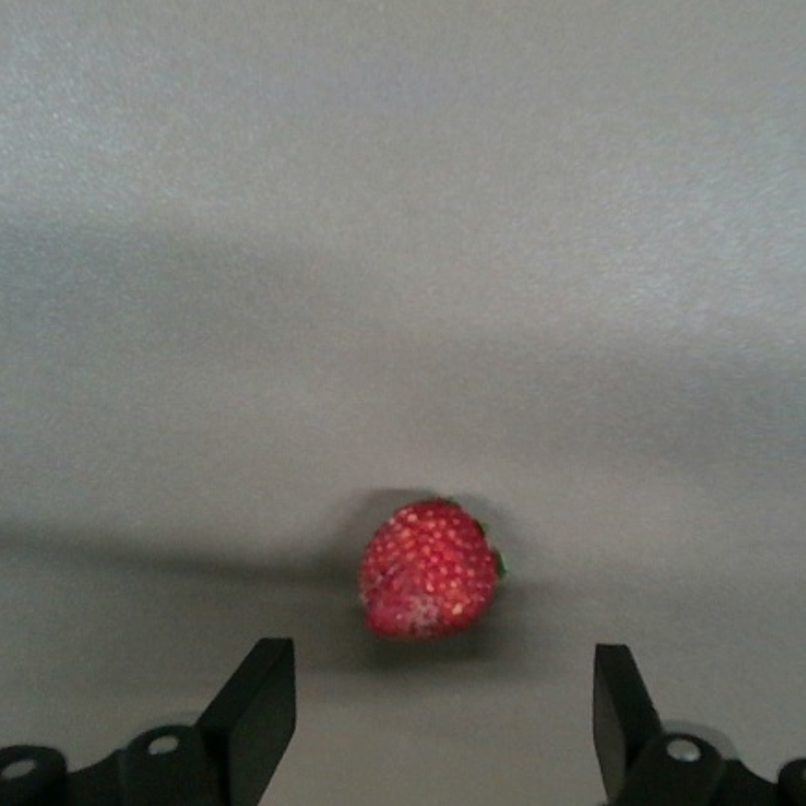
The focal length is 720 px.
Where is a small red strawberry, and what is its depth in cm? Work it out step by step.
Location: (431, 570)
Opposite edges: (359, 587), (495, 553)
Span in the image = sqrt((495 - 359)^2 + (587 - 553)^2) = 140 px
Real span ≈ 3.2 cm
Depth = focal length * real span / span in the image = 720 * 3.2 / 140 = 16.5 cm
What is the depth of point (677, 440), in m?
0.17
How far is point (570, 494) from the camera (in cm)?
17.5
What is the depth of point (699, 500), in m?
0.18
